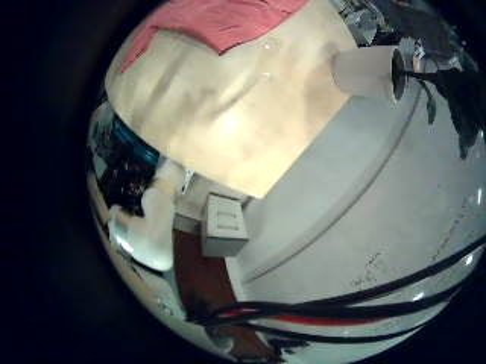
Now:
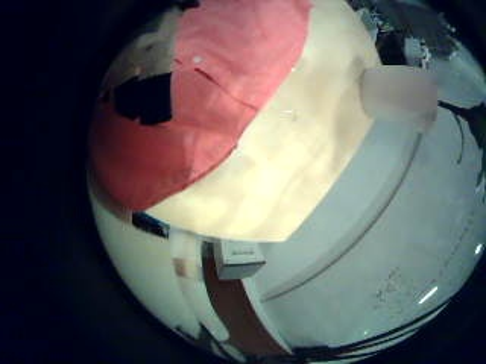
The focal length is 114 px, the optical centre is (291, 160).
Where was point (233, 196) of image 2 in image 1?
[221, 132]
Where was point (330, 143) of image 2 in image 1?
[303, 104]
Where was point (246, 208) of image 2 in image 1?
[230, 147]
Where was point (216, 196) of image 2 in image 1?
[208, 130]
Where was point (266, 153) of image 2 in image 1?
[249, 101]
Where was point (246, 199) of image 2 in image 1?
[230, 137]
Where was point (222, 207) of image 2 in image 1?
[211, 141]
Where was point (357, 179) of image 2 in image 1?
[342, 160]
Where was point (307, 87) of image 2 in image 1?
[283, 59]
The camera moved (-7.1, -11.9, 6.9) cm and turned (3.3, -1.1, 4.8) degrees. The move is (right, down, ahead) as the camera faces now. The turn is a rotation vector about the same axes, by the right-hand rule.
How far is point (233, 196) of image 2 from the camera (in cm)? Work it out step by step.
In image 1: (221, 132)
Lens distortion: too large to triangulate
Estimated depth ≈ 21.3 cm
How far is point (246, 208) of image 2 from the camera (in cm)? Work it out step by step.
In image 1: (230, 147)
Lens distortion: too large to triangulate
Estimated depth ≈ 24.3 cm
